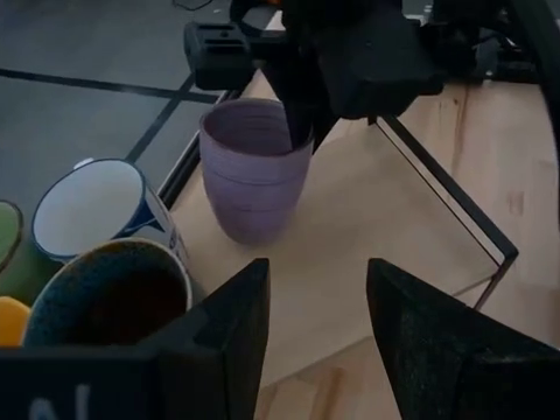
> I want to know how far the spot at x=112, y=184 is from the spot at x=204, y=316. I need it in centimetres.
22.4 cm
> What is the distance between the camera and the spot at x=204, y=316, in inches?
2.8 in
